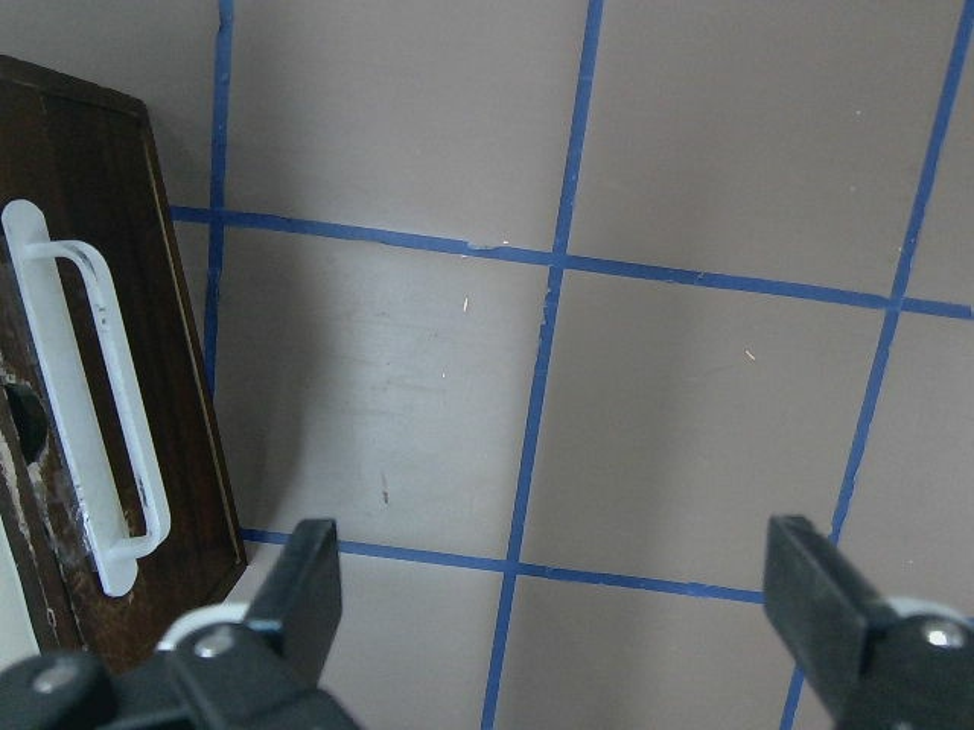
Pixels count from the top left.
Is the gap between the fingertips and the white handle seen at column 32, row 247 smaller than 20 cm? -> No
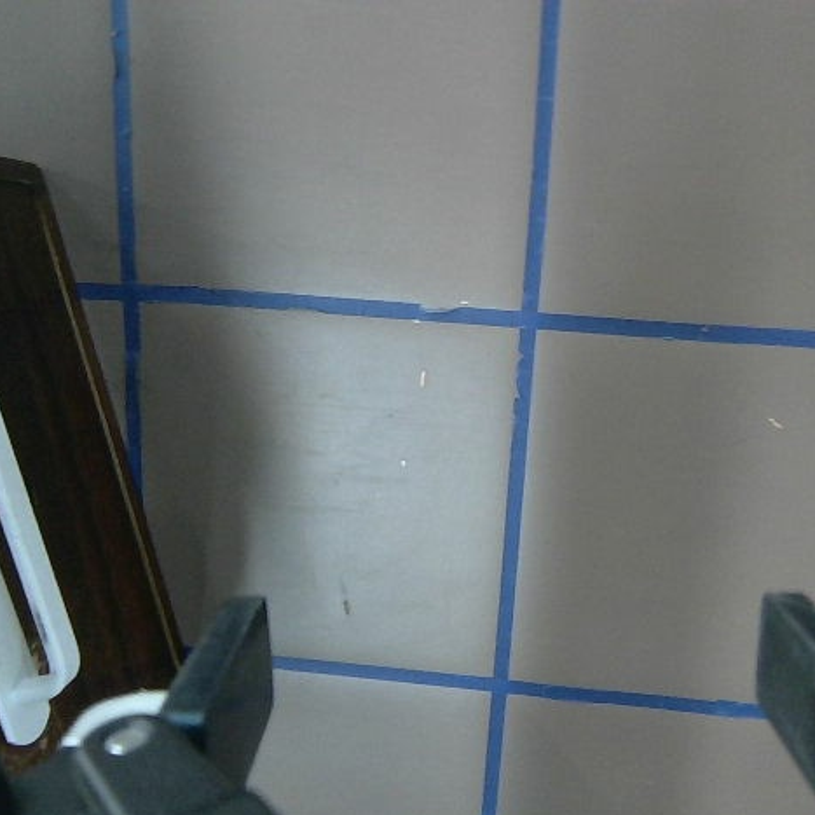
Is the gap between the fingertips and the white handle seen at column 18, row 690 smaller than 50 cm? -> Yes
